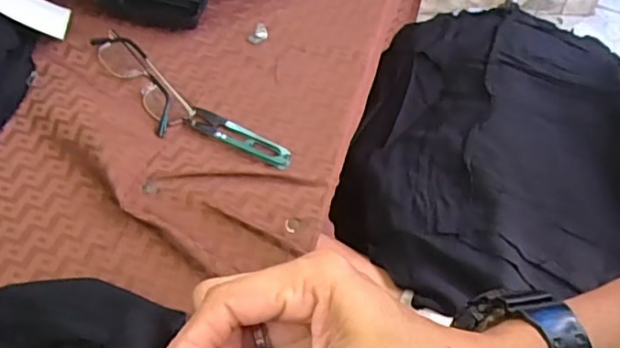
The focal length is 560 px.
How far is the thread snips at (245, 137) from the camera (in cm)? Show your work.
Opposite edges: (193, 115), (290, 161)
True span ≈ 9.3 cm
Apparent span = √((290 − 193)² + (161 − 115)²) = 107 px
Distance = focal length × true span ÷ apparent span = 560 × 9.3 ÷ 107 = 48.7 cm
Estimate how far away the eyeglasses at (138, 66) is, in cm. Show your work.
Opposite edges: (108, 30), (181, 123)
True span ≈ 10.7 cm
Apparent span = √((181 − 108)² + (123 − 30)²) = 118 px
Distance = focal length × true span ÷ apparent span = 560 × 10.7 ÷ 118 = 50.8 cm
